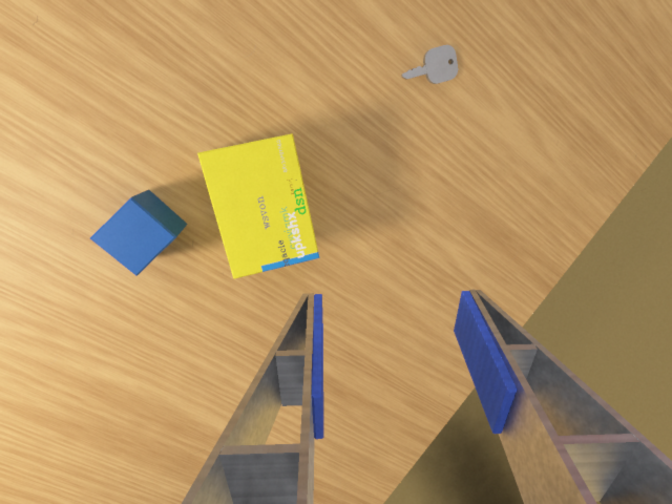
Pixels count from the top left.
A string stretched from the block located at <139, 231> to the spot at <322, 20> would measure 18.6 centimetres.
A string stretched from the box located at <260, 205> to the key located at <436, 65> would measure 16.9 centimetres.
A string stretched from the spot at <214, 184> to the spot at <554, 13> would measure 28.4 centimetres.
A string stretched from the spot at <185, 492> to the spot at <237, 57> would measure 35.6 centimetres.
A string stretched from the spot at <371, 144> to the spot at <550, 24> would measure 16.5 centimetres.
